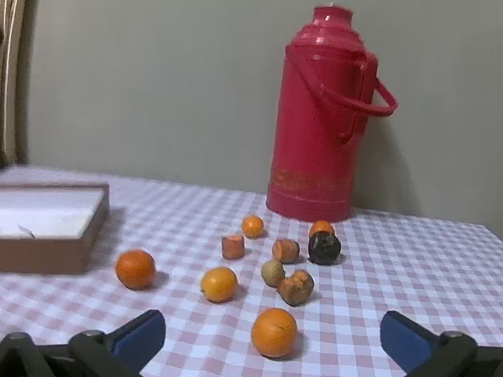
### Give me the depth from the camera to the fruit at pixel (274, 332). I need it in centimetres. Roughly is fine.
around 25 cm

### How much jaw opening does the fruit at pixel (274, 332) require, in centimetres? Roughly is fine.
around 3 cm

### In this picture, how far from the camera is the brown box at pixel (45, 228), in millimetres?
around 415 mm

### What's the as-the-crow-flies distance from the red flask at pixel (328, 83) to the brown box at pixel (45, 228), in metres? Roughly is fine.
around 0.47 m

